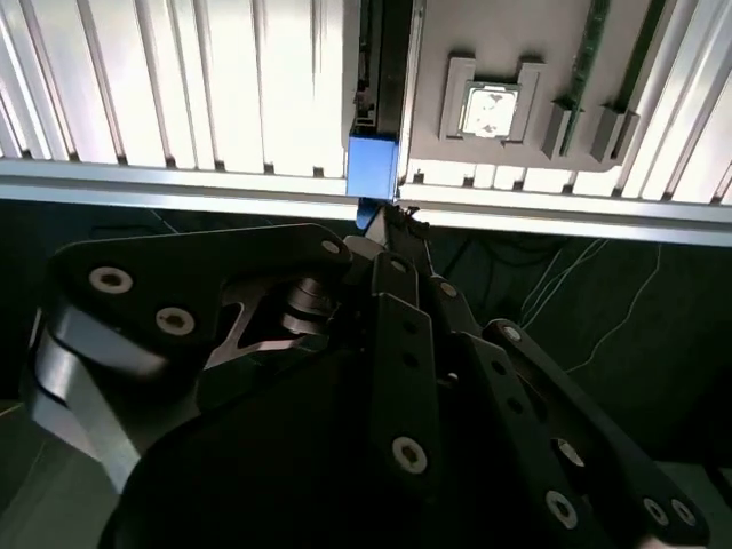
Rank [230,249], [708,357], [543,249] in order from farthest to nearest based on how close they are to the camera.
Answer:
[708,357] > [543,249] > [230,249]

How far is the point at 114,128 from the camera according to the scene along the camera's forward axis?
13.67 inches

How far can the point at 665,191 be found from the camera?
358mm

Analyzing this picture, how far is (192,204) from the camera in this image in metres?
0.378

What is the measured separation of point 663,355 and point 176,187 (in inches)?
67.81

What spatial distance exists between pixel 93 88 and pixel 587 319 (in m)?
1.501

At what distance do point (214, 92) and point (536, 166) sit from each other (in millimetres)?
246

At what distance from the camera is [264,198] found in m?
0.374

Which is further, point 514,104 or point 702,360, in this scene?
point 702,360

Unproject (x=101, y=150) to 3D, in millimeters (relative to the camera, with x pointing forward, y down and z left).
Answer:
(357, -97, 209)

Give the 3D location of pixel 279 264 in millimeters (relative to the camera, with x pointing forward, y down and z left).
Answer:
(100, -2, 19)

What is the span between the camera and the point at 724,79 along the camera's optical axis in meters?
0.308

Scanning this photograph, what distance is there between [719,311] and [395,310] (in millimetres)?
1769

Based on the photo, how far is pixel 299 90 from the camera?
1.069 ft

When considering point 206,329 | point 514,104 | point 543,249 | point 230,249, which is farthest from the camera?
point 543,249

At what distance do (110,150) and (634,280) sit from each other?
146.8 centimetres

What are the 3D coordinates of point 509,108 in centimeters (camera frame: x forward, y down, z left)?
(30.8, -11.2, -9.9)

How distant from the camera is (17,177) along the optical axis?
0.373 m

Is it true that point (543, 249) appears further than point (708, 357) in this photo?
No

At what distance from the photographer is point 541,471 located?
0.072 metres

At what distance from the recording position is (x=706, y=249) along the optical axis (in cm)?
132.3

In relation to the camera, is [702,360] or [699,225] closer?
[699,225]

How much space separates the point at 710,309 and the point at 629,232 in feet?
4.600
